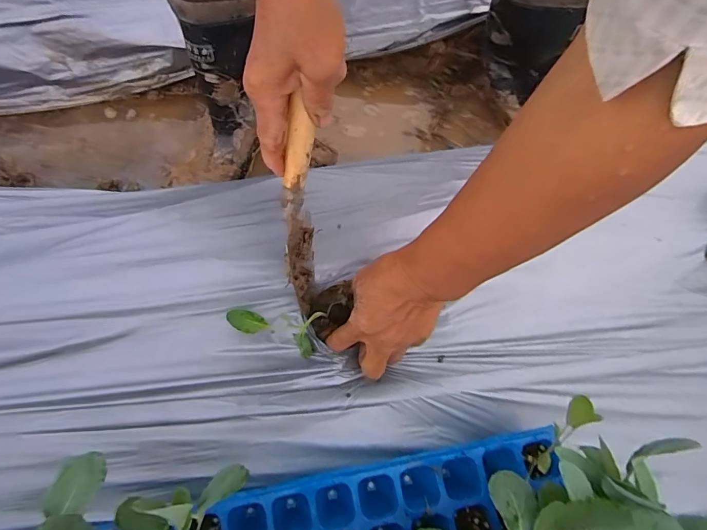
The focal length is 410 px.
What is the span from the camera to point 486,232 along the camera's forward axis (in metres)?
0.26

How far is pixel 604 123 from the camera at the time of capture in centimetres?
19.7

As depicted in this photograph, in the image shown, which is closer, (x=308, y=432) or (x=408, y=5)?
(x=308, y=432)

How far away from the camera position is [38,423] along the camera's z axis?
345mm

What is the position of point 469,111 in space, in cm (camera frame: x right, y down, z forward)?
(19.9, -27.0, 74.4)

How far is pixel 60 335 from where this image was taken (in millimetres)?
368

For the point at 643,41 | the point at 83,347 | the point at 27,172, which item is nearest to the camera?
the point at 643,41

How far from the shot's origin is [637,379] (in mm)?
430

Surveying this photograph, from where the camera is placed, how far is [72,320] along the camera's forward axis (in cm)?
37.4

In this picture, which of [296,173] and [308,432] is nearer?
[296,173]

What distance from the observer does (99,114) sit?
0.66 m

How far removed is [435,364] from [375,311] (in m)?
0.11

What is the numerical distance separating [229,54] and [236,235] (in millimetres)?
254

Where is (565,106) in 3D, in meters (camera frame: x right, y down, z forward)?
(0.103, -0.078, 0.214)

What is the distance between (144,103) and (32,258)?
0.40m

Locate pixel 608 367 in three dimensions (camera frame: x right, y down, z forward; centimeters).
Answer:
(25.1, 10.3, 43.6)

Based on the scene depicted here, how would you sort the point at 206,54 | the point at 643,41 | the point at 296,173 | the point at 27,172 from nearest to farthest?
the point at 643,41 → the point at 296,173 → the point at 206,54 → the point at 27,172

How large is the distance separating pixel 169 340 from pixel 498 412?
0.33 meters

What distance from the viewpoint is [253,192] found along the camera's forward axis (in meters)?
0.47

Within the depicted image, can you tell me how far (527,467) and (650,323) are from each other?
0.22 meters

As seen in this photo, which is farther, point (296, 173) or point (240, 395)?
point (240, 395)

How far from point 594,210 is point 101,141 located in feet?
2.29

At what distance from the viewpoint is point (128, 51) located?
2.050 feet
